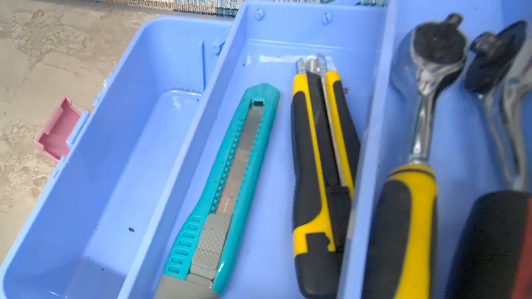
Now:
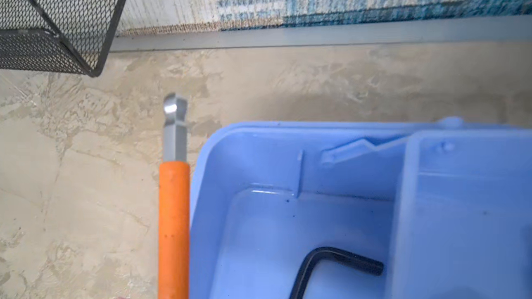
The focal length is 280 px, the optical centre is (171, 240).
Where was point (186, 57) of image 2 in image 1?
[145, 16]
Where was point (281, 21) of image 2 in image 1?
[214, 11]
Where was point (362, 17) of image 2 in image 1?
hidden
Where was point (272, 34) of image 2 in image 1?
[207, 16]
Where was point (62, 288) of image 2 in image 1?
[13, 153]
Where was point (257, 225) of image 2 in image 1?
[174, 113]
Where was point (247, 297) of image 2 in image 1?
[158, 153]
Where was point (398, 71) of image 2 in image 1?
hidden
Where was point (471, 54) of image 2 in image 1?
hidden
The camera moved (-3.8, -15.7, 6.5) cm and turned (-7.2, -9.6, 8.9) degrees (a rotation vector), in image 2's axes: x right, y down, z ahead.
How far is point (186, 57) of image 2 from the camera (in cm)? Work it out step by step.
In image 1: (145, 16)
Lens distortion: small, but non-square pixels can throw off triangulation
Estimated depth ≈ 29.0 cm
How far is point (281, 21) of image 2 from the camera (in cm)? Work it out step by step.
In image 1: (214, 11)
Lens distortion: small, but non-square pixels can throw off triangulation
Estimated depth ≈ 27.4 cm
